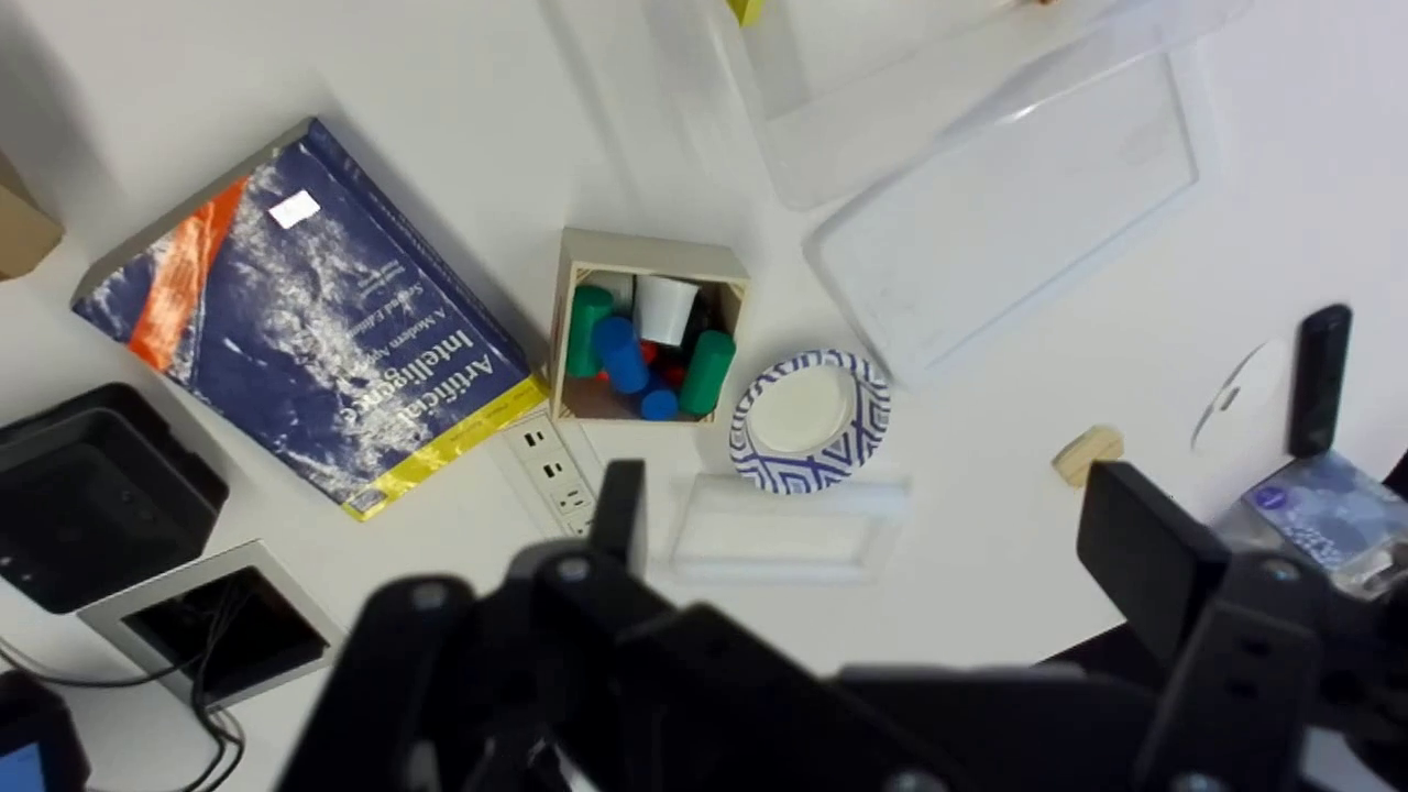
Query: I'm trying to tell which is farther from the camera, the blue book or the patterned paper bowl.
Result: The patterned paper bowl.
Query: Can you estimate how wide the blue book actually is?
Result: 9.4 inches.
